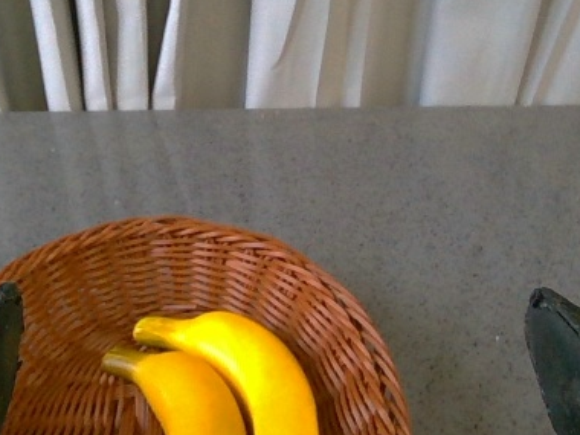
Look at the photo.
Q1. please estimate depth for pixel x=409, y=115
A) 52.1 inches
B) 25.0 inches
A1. B

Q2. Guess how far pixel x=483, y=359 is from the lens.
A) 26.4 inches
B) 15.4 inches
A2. B

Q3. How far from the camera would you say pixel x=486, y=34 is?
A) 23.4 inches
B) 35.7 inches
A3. A

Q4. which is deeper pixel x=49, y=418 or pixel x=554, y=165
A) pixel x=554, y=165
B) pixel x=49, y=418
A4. A

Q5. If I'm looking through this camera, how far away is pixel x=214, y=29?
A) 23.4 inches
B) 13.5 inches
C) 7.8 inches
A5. A

